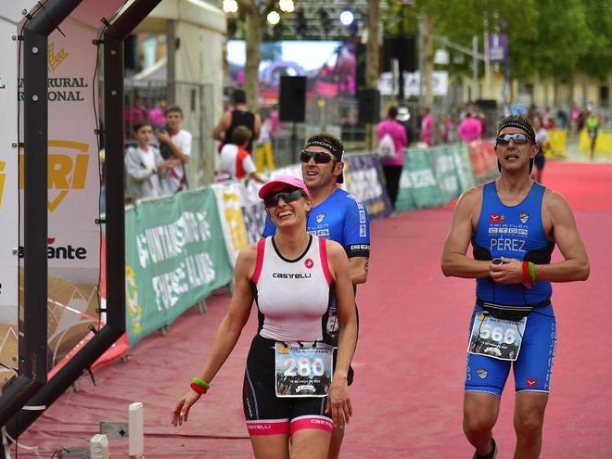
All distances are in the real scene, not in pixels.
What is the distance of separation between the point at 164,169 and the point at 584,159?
43.0 meters

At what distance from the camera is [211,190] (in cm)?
1441

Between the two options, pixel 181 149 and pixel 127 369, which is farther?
pixel 181 149

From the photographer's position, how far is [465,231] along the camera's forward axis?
6795 mm

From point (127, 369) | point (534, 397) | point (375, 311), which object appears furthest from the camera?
point (375, 311)

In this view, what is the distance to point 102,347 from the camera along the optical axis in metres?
8.29

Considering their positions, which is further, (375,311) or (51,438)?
(375,311)

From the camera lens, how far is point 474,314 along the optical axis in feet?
22.4

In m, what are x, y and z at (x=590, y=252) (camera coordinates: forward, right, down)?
(19.23, 4.16, 0.34)

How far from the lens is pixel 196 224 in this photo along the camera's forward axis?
45.0ft

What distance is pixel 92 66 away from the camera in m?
8.38

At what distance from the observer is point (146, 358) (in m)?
11.4

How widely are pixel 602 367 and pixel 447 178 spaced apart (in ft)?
65.8

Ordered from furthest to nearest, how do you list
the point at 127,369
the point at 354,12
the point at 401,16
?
the point at 354,12
the point at 401,16
the point at 127,369

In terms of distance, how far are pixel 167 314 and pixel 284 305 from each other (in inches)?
273

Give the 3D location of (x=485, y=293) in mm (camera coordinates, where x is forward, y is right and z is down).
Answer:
(6745, 921, 329)

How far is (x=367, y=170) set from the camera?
24660 mm

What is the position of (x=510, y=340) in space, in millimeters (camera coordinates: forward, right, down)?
(6612, 1029, 560)

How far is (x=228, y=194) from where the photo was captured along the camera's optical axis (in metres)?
15.0

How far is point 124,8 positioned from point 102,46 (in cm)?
75

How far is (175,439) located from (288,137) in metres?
23.1

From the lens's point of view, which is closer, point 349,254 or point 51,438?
point 349,254

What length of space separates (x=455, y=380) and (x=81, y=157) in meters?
3.80
